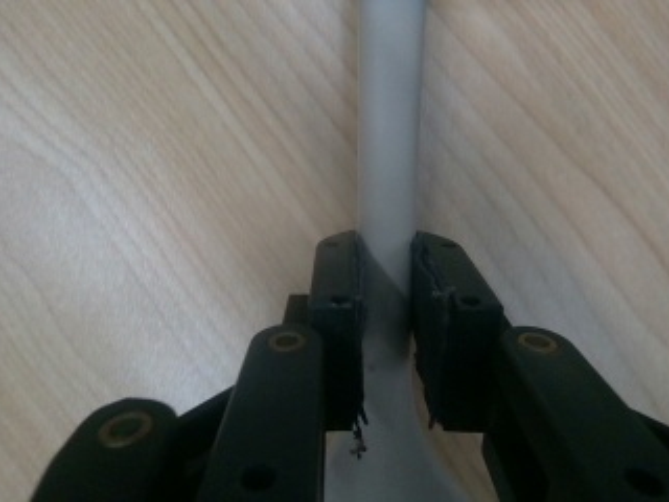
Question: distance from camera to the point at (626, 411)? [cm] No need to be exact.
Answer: 6cm.

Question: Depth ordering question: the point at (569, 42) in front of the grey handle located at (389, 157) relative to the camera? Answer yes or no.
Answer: No.

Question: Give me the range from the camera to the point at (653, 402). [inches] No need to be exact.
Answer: 5in.

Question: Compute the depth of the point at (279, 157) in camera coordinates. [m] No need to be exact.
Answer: 0.12m.

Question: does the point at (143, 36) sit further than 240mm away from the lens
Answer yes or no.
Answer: No.

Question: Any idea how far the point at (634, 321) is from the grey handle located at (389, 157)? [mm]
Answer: 88mm.

